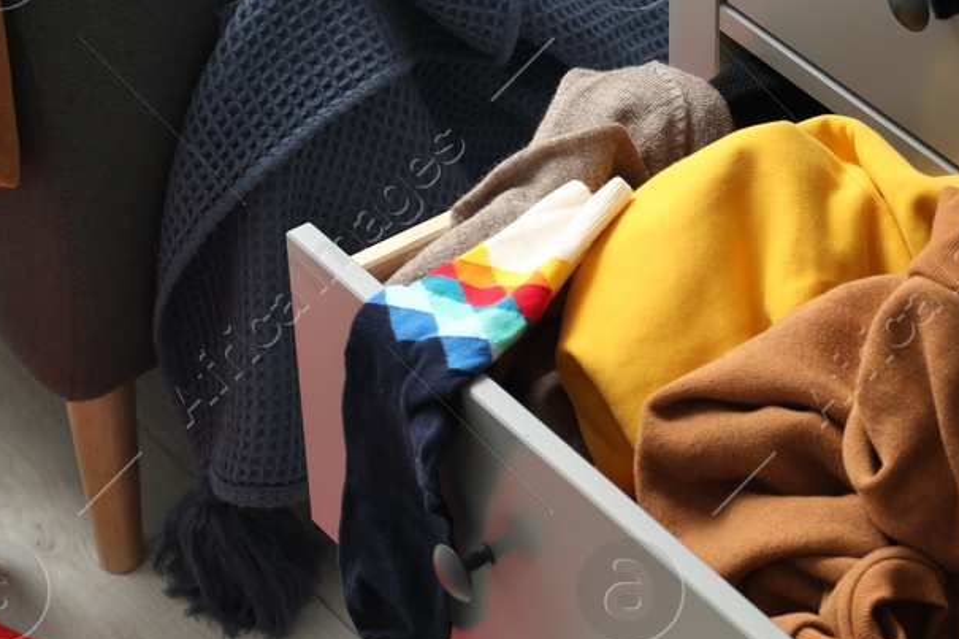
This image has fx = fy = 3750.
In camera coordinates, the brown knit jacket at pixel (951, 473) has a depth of 5.6 feet.
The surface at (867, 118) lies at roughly 6.5 feet from the camera.
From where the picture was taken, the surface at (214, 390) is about 7.9 feet away.
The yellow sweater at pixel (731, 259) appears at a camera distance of 6.1 feet.
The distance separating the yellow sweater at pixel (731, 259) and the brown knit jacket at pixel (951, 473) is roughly 0.6 feet.
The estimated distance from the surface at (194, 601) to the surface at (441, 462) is 2.5 feet.
